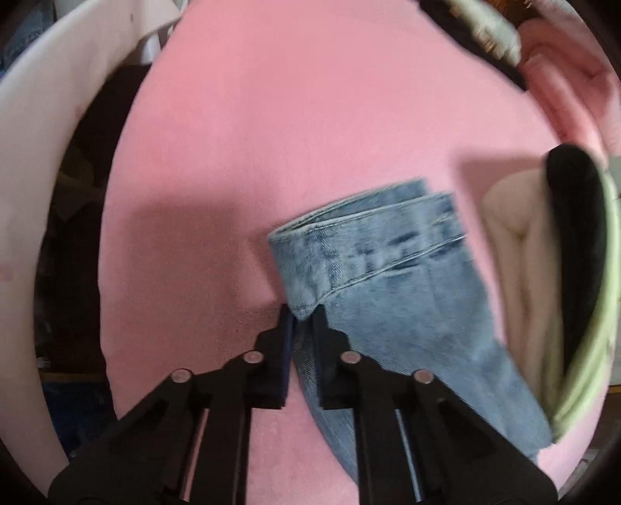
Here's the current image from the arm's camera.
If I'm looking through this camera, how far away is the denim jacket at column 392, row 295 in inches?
5.4
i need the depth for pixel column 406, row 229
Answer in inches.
5.6
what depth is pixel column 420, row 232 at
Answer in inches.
5.7
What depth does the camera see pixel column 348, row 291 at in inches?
5.3
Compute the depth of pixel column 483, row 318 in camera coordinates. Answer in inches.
5.6
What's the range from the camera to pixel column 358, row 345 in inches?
5.1
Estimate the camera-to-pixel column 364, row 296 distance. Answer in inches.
5.3
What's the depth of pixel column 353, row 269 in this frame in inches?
5.4
